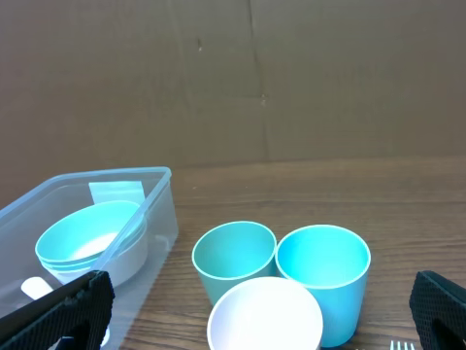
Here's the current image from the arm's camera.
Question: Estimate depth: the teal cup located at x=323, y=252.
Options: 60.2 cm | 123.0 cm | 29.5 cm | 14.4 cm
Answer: 29.5 cm

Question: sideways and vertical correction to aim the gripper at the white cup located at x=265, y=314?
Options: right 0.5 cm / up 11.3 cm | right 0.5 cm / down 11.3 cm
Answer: right 0.5 cm / down 11.3 cm

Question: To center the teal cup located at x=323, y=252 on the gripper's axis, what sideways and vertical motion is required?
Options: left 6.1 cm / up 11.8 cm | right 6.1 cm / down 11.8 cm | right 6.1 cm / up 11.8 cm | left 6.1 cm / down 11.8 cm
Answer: right 6.1 cm / down 11.8 cm

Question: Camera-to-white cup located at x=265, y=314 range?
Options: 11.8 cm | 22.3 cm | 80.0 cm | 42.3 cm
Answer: 22.3 cm

